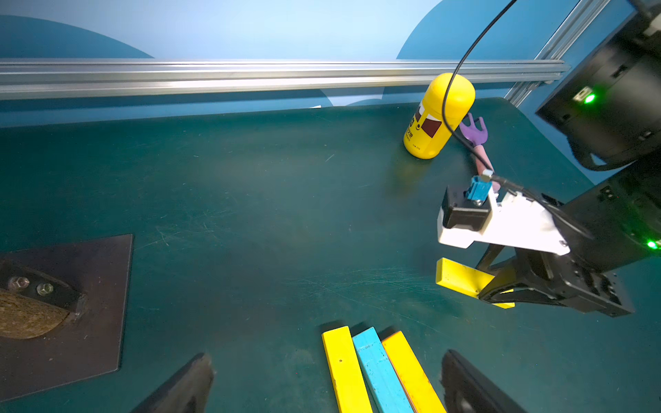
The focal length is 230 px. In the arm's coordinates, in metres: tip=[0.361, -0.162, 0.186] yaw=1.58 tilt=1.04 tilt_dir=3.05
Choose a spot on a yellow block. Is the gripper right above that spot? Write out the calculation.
Yellow block: at (349, 388)
Where the gripper would land: (300, 364)
Gap right in the image ≈ 0.049 m
Gap up in the image ≈ -0.019 m
Image right, in the arm's axes = (cos(yaw), sin(yaw)) = (cos(1.58), sin(1.58)) = (-0.009, 1.000)
Image up, in the arm's axes = (-sin(yaw), cos(yaw)) = (-1.000, -0.009)
Move = gap right * image right + gap up * image up = 0.049 * (-0.009, 1.000) + (-0.019) * (-1.000, -0.009) = (0.019, 0.049) m
Goal = tip + move = (0.361, -0.162) + (0.019, 0.049) = (0.380, -0.113) m
Length of the move = sqrt(0.019^2 + 0.049^2) = 0.053 m
Lined up (within 0.02 m)? 0.053 >= 0.02, so no
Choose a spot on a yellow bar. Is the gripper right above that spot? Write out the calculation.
Yellow bar: at (458, 277)
Where the gripper would land: (300, 364)
Gap right in the image ≈ 0.167 m
Gap up in the image ≈ 0.075 m
Image right, in the arm's axes = (cos(yaw), sin(yaw)) = (cos(1.58), sin(1.58)) = (-0.009, 1.000)
Image up, in the arm's axes = (-sin(yaw), cos(yaw)) = (-1.000, -0.009)
Move = gap right * image right + gap up * image up = 0.167 * (-0.009, 1.000) + 0.075 * (-1.000, -0.009) = (-0.077, 0.166) m
Goal = tip + move = (0.361, -0.162) + (-0.077, 0.166) = (0.284, 0.004) m
Length of the move = sqrt((-0.077)^2 + 0.166^2) = 0.183 m
Lined up (within 0.02 m)? 0.183 >= 0.02, so no
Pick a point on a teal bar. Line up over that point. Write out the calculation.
Teal bar: at (384, 384)
Where the gripper would land: (300, 364)
Gap right in the image ≈ 0.085 m
Gap up in the image ≈ -0.017 m
Image right, in the arm's axes = (cos(yaw), sin(yaw)) = (cos(1.58), sin(1.58)) = (-0.009, 1.000)
Image up, in the arm's axes = (-sin(yaw), cos(yaw)) = (-1.000, -0.009)
Move = gap right * image right + gap up * image up = 0.085 * (-0.009, 1.000) + (-0.017) * (-1.000, -0.009) = (0.016, 0.085) m
Goal = tip + move = (0.361, -0.162) + (0.016, 0.085) = (0.377, -0.077) m
Length of the move = sqrt(0.016^2 + 0.085^2) = 0.086 m
Lined up before the move (within 0.02 m)? 0.086 >= 0.02, so no
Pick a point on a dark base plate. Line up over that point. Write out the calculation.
Dark base plate: at (74, 353)
Where the gripper would land: (300, 364)
Gap right in the image ≈ -0.212 m
Gap up in the image ≈ 0.008 m
Image right, in the arm's axes = (cos(yaw), sin(yaw)) = (cos(1.58), sin(1.58)) = (-0.009, 1.000)
Image up, in the arm's axes = (-sin(yaw), cos(yaw)) = (-1.000, -0.009)
Move = gap right * image right + gap up * image up = -0.212 * (-0.009, 1.000) + 0.008 * (-1.000, -0.009) = (-0.006, -0.212) m
Goal = tip + move = (0.361, -0.162) + (-0.006, -0.212) = (0.355, -0.374) m
Length of the move = sqrt((-0.006)^2 + (-0.212)^2) = 0.212 m
Lined up before the move (within 0.02 m)? 0.212 >= 0.02, so no
